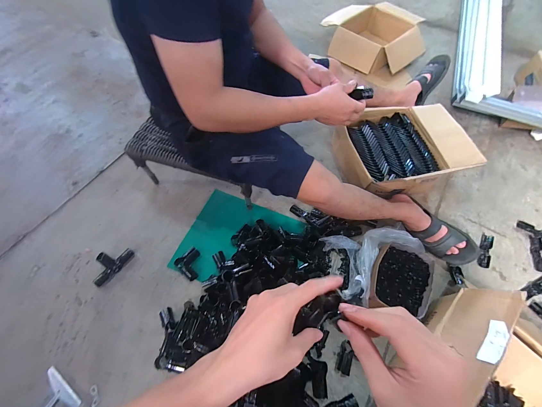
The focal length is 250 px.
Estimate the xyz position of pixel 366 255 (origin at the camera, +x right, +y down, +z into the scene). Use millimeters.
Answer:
(286, 154, 734)

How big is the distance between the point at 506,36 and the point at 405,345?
236.7 cm

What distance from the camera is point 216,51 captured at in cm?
45.3

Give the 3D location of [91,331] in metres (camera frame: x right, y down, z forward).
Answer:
(-0.500, 0.355, 0.683)

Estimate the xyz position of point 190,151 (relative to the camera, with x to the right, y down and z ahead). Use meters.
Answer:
(-0.208, -0.134, 0.632)

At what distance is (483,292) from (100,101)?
153.6cm

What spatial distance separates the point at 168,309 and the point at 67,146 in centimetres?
81.4

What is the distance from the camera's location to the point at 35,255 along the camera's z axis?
2.527 feet

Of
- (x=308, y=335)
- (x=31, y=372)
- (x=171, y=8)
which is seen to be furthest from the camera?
(x=31, y=372)

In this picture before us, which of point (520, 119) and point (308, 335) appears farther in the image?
point (520, 119)

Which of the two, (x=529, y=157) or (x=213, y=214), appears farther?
(x=529, y=157)

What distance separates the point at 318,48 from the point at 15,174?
5.291 ft

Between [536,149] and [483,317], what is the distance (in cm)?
97.0

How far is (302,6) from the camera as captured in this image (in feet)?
5.31

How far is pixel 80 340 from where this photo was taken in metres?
0.67

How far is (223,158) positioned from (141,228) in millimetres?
422

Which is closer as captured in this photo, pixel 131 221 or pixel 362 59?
pixel 131 221

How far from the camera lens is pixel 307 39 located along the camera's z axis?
1.48 meters

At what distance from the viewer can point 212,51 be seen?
448 millimetres

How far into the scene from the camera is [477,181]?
37.68 inches

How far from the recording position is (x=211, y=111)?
49.9 centimetres

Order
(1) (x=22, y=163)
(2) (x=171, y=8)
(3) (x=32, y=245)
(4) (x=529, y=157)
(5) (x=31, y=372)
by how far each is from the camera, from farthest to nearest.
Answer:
1. (4) (x=529, y=157)
2. (1) (x=22, y=163)
3. (3) (x=32, y=245)
4. (5) (x=31, y=372)
5. (2) (x=171, y=8)

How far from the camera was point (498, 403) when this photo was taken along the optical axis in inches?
21.19
